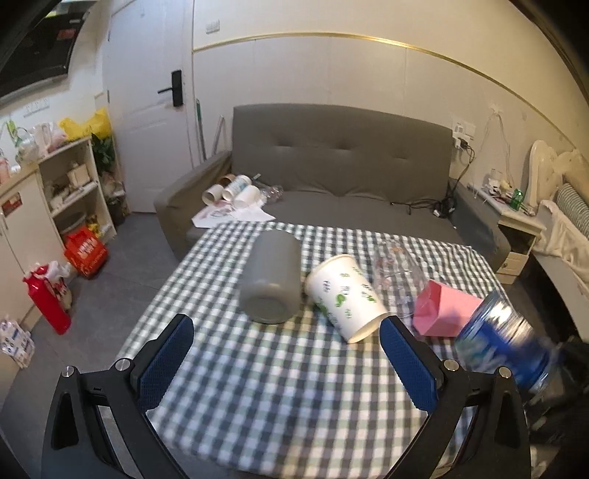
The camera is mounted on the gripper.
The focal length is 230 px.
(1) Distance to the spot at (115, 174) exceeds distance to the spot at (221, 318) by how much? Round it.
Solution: 1.19 metres.
